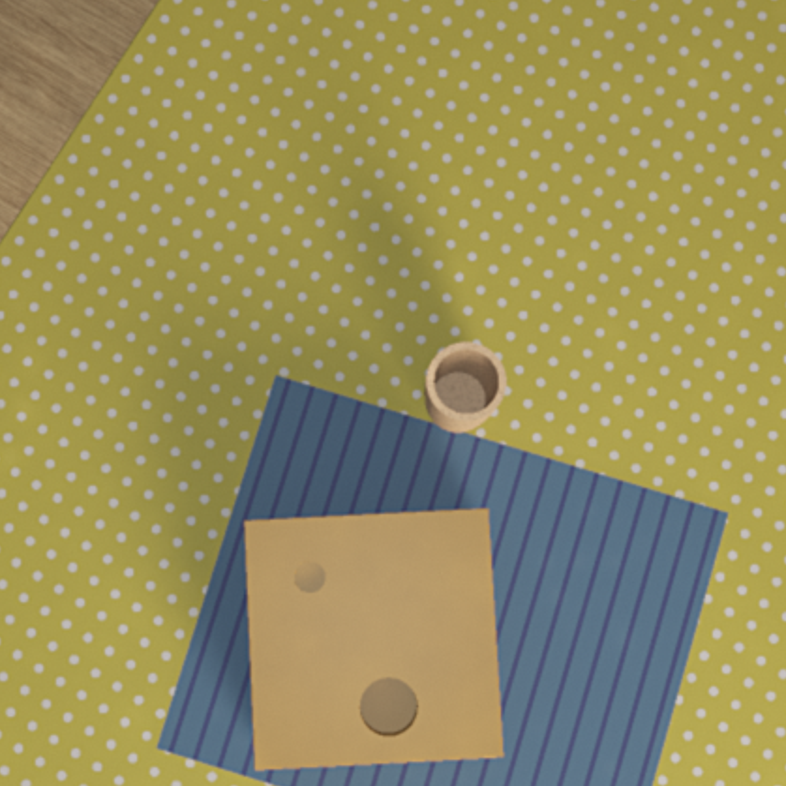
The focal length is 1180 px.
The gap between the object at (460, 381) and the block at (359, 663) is 2.3 inches.
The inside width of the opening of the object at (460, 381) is 1.7 inches.
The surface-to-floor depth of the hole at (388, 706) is 0.8 inches.
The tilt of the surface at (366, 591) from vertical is 90 degrees.
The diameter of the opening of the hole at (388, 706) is 1.5 inches.
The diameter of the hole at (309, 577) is 0.8 inches.
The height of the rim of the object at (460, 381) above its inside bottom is 2.7 inches.
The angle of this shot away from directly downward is 10 degrees.
